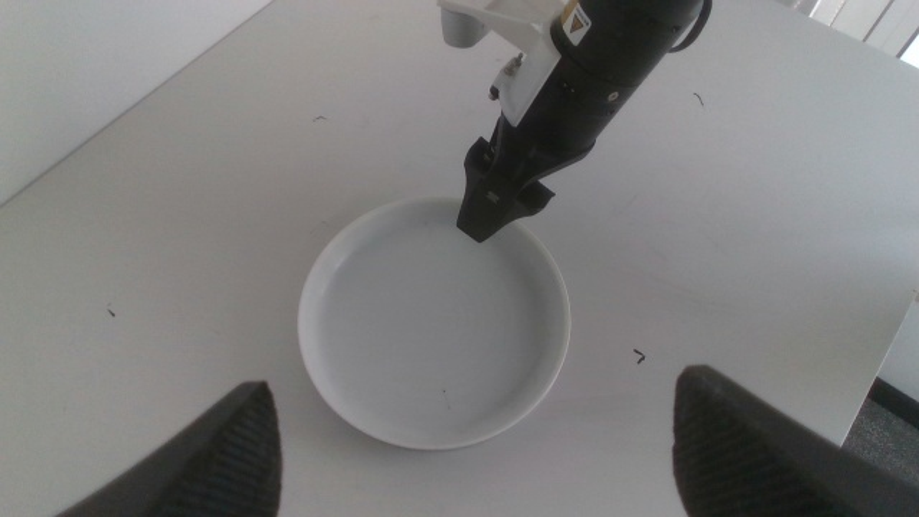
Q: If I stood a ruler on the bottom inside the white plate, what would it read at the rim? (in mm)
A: Around 19 mm.
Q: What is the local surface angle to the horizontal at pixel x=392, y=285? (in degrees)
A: Around 1 degree.
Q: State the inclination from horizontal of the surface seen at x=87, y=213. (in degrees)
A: Around 0 degrees.
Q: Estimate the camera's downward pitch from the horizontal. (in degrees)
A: Around 59 degrees.
